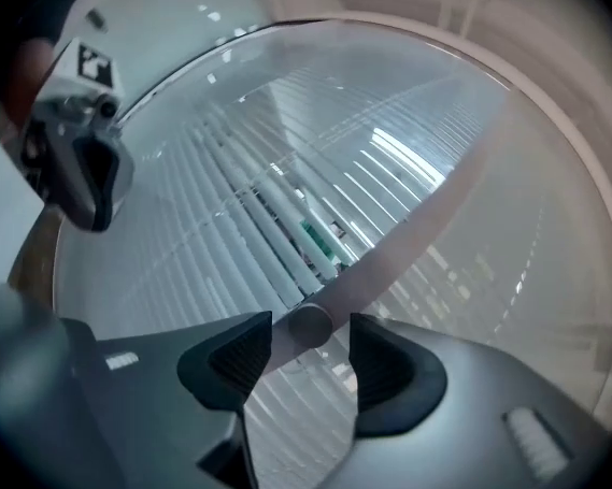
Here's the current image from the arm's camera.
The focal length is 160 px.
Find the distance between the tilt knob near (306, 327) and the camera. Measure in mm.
It's about 104 mm away.

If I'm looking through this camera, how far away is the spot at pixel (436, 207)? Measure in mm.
Close to 118 mm.

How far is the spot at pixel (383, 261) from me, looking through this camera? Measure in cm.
About 11.3 cm.

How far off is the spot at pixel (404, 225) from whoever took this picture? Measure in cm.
That's 11.7 cm.

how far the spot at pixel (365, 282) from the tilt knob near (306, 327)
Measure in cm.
approx 5.2 cm

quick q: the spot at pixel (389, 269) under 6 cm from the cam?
No.

